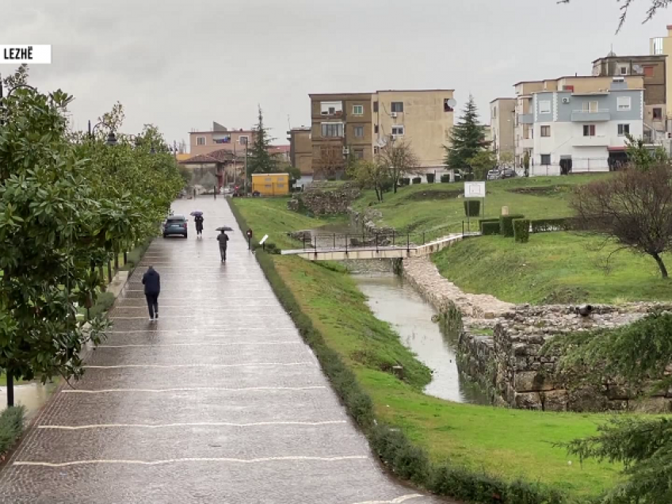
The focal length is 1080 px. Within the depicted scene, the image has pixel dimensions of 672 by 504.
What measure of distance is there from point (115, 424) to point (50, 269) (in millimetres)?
5138

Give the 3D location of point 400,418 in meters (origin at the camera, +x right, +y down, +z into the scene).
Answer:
(0.96, 2.46, 16.05)

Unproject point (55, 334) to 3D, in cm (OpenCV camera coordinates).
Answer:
(-305, 89, 1173)

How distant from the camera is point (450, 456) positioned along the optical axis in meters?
13.8

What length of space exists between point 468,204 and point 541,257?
667 inches

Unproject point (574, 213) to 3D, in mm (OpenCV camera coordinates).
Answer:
(10641, -1717, 48312)

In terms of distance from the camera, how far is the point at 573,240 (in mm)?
43687

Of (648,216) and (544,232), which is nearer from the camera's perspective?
(648,216)

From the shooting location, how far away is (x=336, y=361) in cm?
1991

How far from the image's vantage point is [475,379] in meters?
24.5

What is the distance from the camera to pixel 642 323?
7.21 metres

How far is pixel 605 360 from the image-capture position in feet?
24.1

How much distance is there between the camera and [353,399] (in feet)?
54.0

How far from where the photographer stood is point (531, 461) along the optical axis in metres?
13.7

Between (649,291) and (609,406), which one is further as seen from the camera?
(649,291)

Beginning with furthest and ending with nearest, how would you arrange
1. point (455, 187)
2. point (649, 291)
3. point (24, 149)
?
1. point (455, 187)
2. point (649, 291)
3. point (24, 149)

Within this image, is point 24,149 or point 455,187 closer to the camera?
point 24,149

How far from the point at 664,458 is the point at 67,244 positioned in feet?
21.3

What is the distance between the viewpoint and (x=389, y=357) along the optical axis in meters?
24.2

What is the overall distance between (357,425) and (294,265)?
24998 millimetres

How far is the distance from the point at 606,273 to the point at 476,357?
36.1 feet

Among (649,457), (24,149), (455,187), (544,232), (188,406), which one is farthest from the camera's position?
(455,187)

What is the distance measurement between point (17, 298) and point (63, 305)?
0.54 meters
